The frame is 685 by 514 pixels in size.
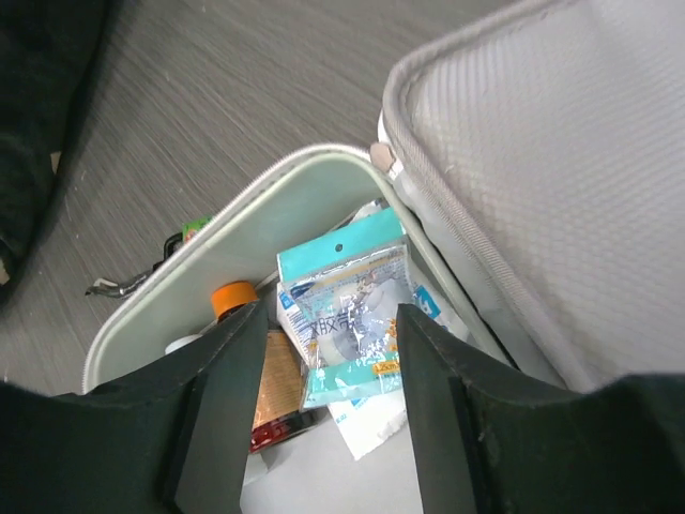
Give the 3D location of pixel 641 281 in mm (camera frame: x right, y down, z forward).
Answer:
(92, 6, 126)

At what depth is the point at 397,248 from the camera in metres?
0.219

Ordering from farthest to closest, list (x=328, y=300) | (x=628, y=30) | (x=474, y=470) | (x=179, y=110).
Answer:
(x=179, y=110) → (x=328, y=300) → (x=628, y=30) → (x=474, y=470)

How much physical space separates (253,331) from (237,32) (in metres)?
0.324

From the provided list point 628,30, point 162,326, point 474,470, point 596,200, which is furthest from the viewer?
point 162,326

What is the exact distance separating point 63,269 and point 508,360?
0.455 metres

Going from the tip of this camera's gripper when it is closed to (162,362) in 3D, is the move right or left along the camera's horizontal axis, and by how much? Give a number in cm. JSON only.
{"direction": "left", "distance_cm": 3.6}

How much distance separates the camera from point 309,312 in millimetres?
230

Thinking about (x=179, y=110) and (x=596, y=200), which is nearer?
(x=596, y=200)

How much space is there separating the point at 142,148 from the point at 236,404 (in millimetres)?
365

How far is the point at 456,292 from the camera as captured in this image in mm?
157

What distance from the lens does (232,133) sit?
343 millimetres

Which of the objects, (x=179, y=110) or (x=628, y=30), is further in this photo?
(x=179, y=110)

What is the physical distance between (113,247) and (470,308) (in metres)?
0.361

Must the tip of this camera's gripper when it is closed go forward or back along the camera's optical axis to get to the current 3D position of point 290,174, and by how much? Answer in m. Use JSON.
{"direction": "forward", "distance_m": 0.053}

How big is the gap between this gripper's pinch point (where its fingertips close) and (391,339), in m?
0.064

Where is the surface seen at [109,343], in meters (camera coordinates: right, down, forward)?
(-0.138, 0.049, 0.253)

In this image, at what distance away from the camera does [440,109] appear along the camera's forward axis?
0.160m

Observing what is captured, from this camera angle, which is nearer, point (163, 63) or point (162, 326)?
point (162, 326)

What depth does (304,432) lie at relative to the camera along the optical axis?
25.1cm

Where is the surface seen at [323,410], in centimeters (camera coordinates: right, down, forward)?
(-0.8, 9.1, 25.5)

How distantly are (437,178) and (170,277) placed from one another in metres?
0.158

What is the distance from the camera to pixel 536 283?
13.1cm

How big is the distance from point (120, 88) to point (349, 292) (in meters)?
0.377

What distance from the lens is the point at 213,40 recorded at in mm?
373

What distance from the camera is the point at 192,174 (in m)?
0.360

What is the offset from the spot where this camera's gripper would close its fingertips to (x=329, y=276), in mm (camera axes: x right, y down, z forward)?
(-2, -10, 82)
